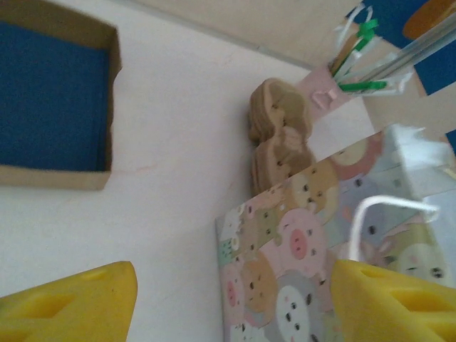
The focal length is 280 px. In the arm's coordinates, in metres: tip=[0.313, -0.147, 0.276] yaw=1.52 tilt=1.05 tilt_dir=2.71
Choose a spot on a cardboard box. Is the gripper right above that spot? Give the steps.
Cardboard box: at (37, 19)
Where the gripper would land: (97, 304)
Gap right in the image ≈ -0.138 m
Gap up in the image ≈ 0.306 m
Image right, in the arm's axes = (cos(yaw), sin(yaw)) = (cos(1.52), sin(1.52)) = (0.051, 0.999)
Image up, in the arm's axes = (-sin(yaw), cos(yaw)) = (-0.999, 0.051)
Move = gap right × image right + gap up × image up = -0.138 × (0.051, 0.999) + 0.306 × (-0.999, 0.051) = (-0.313, -0.122) m
New position = tip + move = (0.313, -0.147) + (-0.313, -0.122) = (0.000, -0.269) m
Length of the move = √((-0.313)² + (-0.122)²) = 0.336 m
Lined up (within 0.02 m)? 0.336 ≥ 0.02, so no
